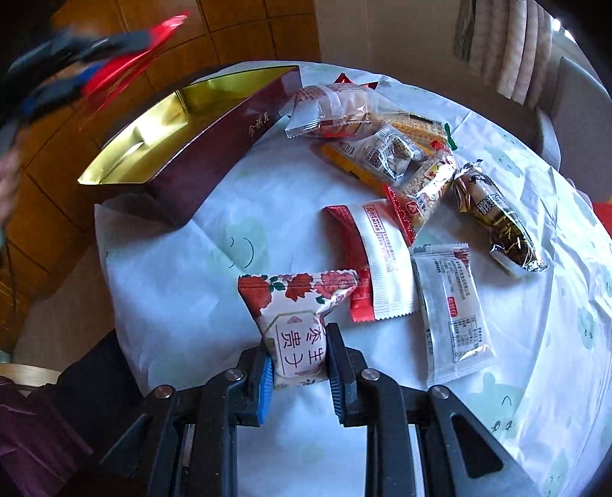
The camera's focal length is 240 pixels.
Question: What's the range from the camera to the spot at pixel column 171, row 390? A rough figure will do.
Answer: approx. 65 mm

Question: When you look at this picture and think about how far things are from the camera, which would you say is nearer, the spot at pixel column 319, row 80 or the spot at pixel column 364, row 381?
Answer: the spot at pixel column 364, row 381

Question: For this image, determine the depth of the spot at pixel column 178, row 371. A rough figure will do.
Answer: approx. 120 mm

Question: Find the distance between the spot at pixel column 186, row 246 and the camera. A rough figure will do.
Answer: approx. 165 mm

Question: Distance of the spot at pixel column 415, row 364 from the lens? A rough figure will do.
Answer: approx. 110 mm

